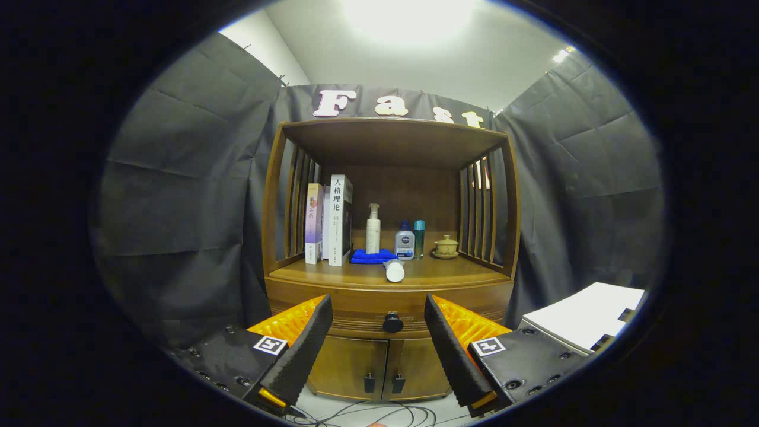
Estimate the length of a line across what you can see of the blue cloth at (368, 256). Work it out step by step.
Actual span ≈ 12.7 cm
Opposite edges: (352, 256), (396, 256)
Span in pixels = 396 − 352 = 44 px
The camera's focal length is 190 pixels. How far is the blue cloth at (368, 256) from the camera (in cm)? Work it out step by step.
Distance = focal length × actual span / span in pixels = 190 × 12.7 / 44 = 54.8 cm
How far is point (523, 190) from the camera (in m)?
1.06
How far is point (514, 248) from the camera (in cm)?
36.6
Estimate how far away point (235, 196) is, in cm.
74.8
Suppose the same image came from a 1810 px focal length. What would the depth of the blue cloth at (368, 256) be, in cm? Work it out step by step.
Distance = focal length × actual span / span in pixels = 1810 × 12.7 / 44 = 522.4 cm
